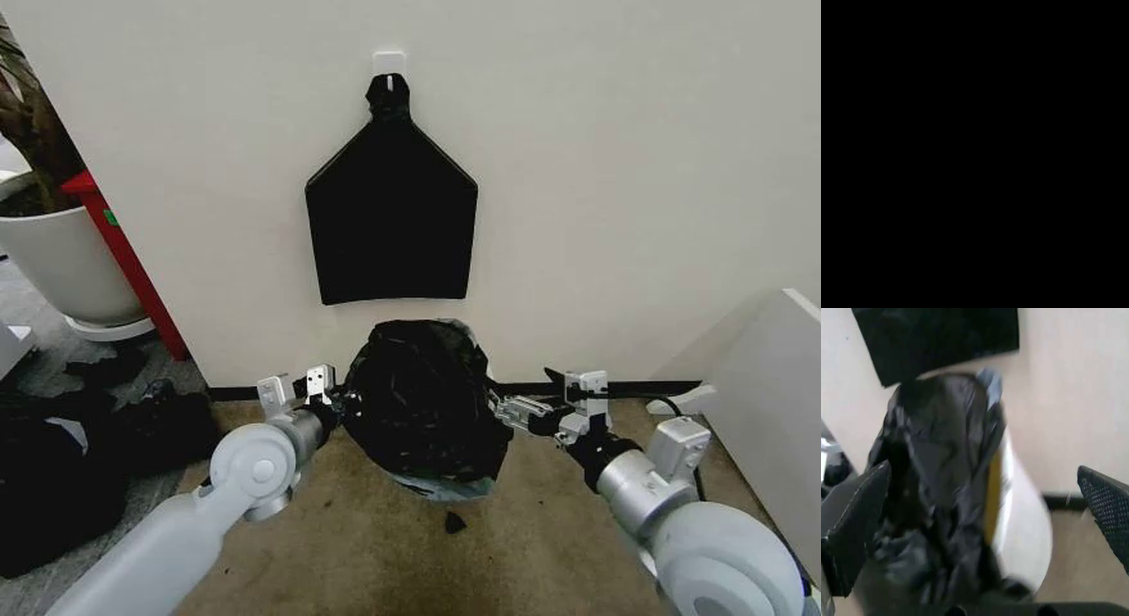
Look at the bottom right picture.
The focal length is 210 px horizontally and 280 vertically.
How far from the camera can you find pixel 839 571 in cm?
6.8

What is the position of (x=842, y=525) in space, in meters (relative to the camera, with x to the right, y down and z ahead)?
(-0.047, 0.017, 0.070)

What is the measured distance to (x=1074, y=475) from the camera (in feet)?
1.87

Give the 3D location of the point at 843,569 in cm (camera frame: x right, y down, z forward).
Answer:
(-4.8, 3.0, 7.1)

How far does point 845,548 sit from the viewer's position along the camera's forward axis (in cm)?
7.2

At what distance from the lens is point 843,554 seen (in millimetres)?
71

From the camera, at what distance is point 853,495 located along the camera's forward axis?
8.1cm

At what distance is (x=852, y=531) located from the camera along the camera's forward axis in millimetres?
77

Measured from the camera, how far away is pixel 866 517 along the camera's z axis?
0.09 meters

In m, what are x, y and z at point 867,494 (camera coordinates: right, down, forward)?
(-0.048, 0.011, 0.089)

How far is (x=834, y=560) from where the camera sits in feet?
0.22

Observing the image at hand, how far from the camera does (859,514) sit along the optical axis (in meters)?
0.08
